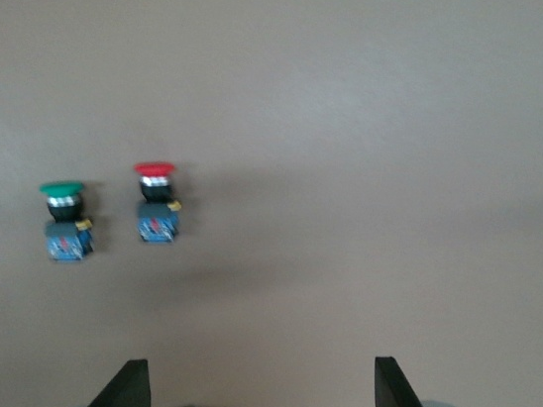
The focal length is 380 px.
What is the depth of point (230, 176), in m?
0.40
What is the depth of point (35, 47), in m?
0.37
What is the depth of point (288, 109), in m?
0.39
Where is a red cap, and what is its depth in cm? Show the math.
Pixel: (161, 168)
Edges: (134, 169), (174, 169)
Apparent size = 174 − 134 = 40 px
Real size ≈ 3.9 cm
Depth = focal length × real size / apparent size = 380 × 3.9 / 40 = 37.0 cm
